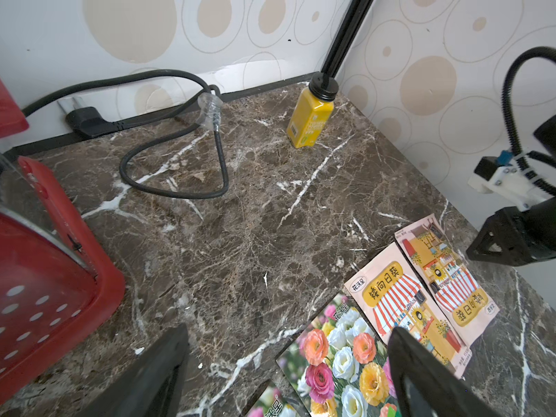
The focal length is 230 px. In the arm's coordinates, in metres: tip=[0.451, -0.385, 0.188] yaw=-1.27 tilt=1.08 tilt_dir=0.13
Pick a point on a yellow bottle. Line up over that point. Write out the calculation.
Yellow bottle: at (309, 119)
Where the gripper would land: (231, 360)
Error right in the picture ≈ 0.070 m
Error up in the picture ≈ 0.288 m
Picture right, in the arm's axes = (cos(yaw), sin(yaw)) = (cos(-1.27), sin(-1.27)) = (0.296, -0.955)
Picture up, in the arm's axes = (-sin(yaw), cos(yaw)) = (0.955, 0.296)
Move = error right · picture right + error up · picture up = 0.070 · (0.296, -0.955) + 0.288 · (0.955, 0.296) = (0.296, 0.018) m
New position = tip + move = (0.451, -0.385) + (0.296, 0.018) = (0.747, -0.367) m
Length of the move = √(0.296² + 0.018²) = 0.297 m
Lined up before the move (within 0.02 m)? 0.297 ≥ 0.02, so no
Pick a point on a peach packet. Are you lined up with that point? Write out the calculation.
Peach packet: at (438, 266)
Where the gripper would land: (231, 360)
Error right in the picture ≈ 0.316 m
Error up in the picture ≈ 0.126 m
Picture right, in the arm's axes = (cos(yaw), sin(yaw)) = (cos(-1.27), sin(-1.27)) = (0.296, -0.955)
Picture up, in the arm's axes = (-sin(yaw), cos(yaw)) = (0.955, 0.296)
Move = error right · picture right + error up · picture up = 0.316 · (0.296, -0.955) + 0.126 · (0.955, 0.296) = (0.214, -0.264) m
New position = tip + move = (0.451, -0.385) + (0.214, -0.264) = (0.665, -0.649) m
Length of the move = √(0.214² + (-0.264)²) = 0.340 m
Lined up (within 0.02 m)? 0.340 ≥ 0.02, so no
